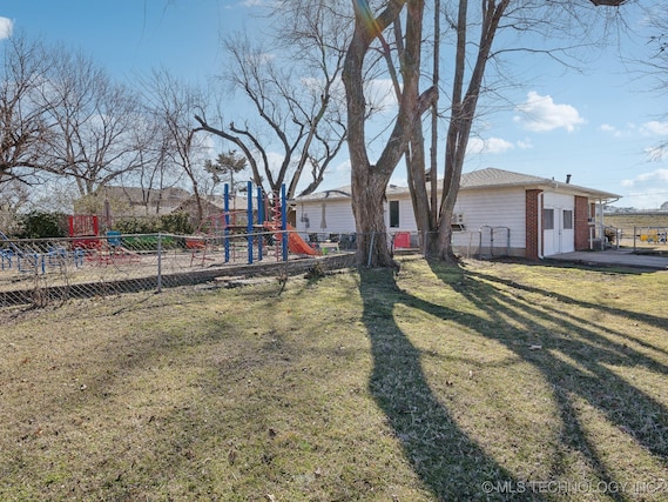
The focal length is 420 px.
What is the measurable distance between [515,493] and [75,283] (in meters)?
6.96

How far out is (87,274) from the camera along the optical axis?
9.12m

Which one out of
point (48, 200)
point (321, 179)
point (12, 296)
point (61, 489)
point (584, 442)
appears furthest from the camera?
point (321, 179)

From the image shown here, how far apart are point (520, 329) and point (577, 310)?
6.10ft

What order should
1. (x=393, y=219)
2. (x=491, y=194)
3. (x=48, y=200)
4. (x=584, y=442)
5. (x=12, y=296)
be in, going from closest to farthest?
(x=584, y=442) < (x=12, y=296) < (x=491, y=194) < (x=393, y=219) < (x=48, y=200)

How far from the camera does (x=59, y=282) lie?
7.55 meters

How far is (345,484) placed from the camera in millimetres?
2154

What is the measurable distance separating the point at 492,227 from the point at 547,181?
2.62 meters

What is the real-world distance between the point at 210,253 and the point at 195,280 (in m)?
8.77

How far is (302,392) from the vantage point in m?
3.21

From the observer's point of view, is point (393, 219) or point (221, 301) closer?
point (221, 301)

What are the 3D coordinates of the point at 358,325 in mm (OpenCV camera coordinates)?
(305, 925, 5260)

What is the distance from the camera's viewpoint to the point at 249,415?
111 inches

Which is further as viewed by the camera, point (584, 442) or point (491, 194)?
point (491, 194)

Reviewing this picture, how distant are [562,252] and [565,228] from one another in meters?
1.11

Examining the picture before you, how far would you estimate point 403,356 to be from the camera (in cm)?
405

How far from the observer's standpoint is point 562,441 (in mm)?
2626

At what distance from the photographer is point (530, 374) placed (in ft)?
12.2

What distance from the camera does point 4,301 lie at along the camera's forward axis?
5.97 m

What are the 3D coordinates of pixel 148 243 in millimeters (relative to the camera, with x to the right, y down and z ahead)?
(-8876, -337, 19743)

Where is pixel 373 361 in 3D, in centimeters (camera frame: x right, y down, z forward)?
(37, 103, 392)

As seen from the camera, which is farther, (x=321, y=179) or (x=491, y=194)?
(x=321, y=179)

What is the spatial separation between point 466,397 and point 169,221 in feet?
74.9
